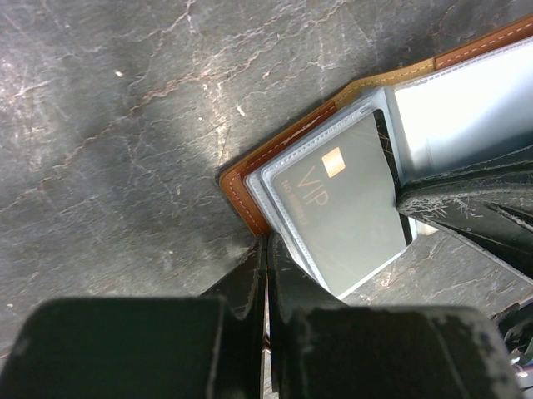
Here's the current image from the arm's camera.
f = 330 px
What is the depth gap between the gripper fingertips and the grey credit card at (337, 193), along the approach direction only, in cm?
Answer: 1.3 centimeters
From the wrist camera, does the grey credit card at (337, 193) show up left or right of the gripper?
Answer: right
